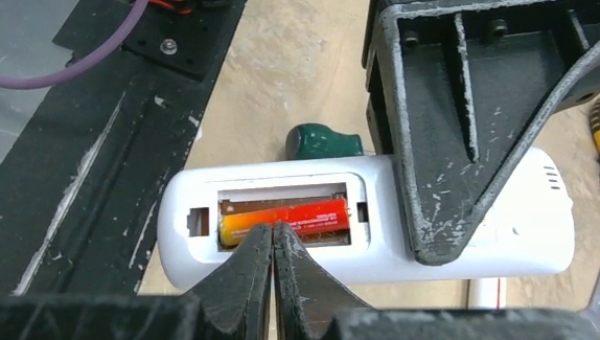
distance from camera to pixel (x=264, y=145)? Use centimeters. ~35.5 cm.
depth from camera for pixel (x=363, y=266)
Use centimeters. ~14.9 cm.
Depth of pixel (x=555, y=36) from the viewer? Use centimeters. ~15.6 cm.
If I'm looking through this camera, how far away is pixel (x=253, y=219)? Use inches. ~6.0 in.
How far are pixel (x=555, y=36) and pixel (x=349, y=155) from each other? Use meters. ~0.203 m.
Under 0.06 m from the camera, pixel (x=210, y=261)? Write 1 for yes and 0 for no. 0
